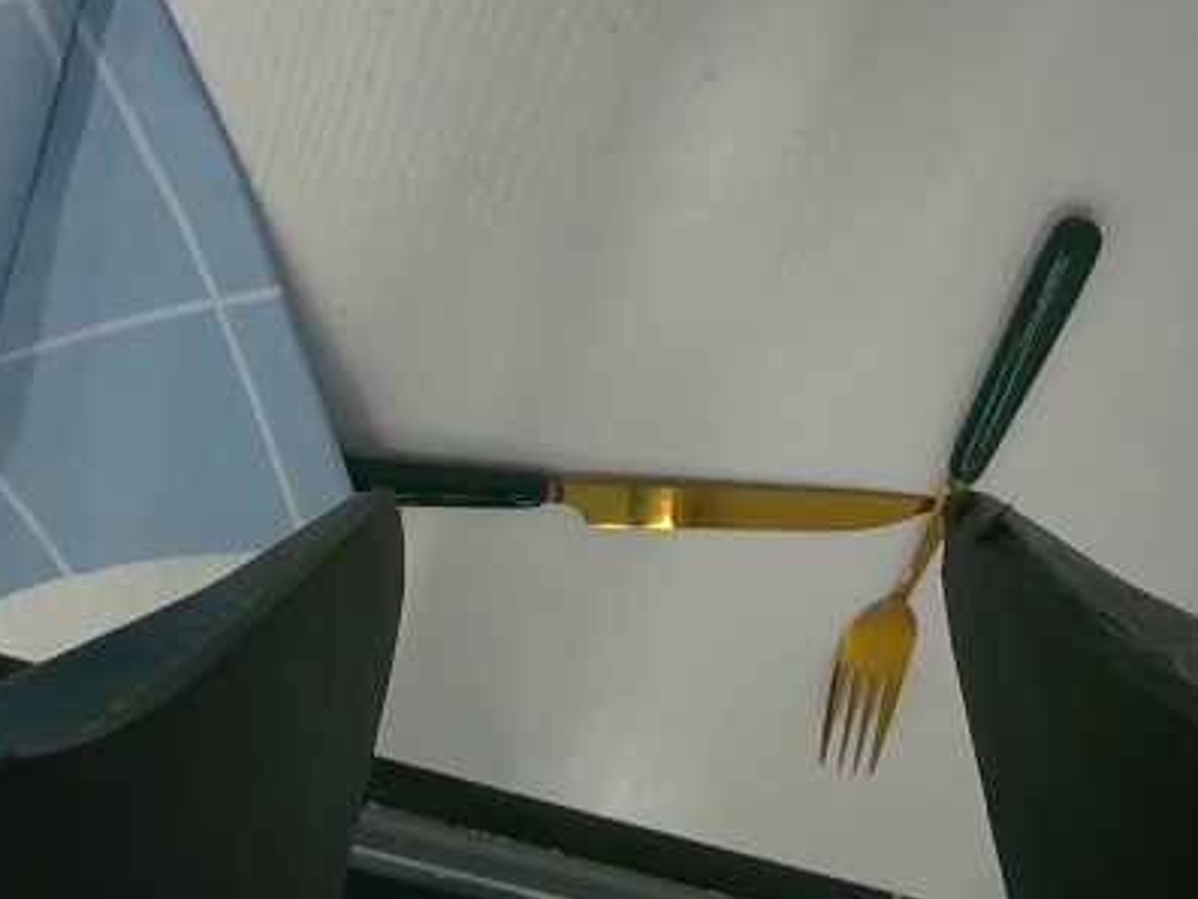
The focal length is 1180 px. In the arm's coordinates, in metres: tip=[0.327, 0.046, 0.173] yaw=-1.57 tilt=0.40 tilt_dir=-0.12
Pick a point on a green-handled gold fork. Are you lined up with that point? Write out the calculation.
Green-handled gold fork: pixel (876, 644)
Where the gripper would land: (640, 134)
Error right in the image ≈ 0.074 m
Error up in the image ≈ -0.166 m
Image right, in the arm's axes = (cos(yaw), sin(yaw)) = (cos(-1.57), sin(-1.57)) = (0.001, -1.000)
Image up, in the arm's axes = (-sin(yaw), cos(yaw)) = (1.000, 0.001)
Move = error right * image right + error up * image up = 0.074 * (0.001, -1.000) + (-0.166) * (1.000, 0.001) = (-0.166, -0.074) m
Goal = tip + move = (0.327, 0.046) + (-0.166, -0.074) = (0.161, -0.028) m
Length of the move = sqrt((-0.166)^2 + (-0.074)^2) = 0.182 m
Lined up (within 0.02 m)? 0.182 >= 0.02, so no
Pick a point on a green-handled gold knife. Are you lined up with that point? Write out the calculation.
Green-handled gold knife: pixel (662, 505)
Where the gripper would land: (640, 134)
Error right in the image ≈ 0.005 m
Error up in the image ≈ -0.111 m
Image right, in the arm's axes = (cos(yaw), sin(yaw)) = (cos(-1.57), sin(-1.57)) = (0.001, -1.000)
Image up, in the arm's axes = (-sin(yaw), cos(yaw)) = (1.000, 0.001)
Move = error right * image right + error up * image up = 0.005 * (0.001, -1.000) + (-0.111) * (1.000, 0.001) = (-0.111, -0.005) m
Goal = tip + move = (0.327, 0.046) + (-0.111, -0.005) = (0.216, 0.041) m
Length of the move = sqrt((-0.111)^2 + (-0.005)^2) = 0.111 m
Lined up (within 0.02 m)? 0.111 >= 0.02, so no
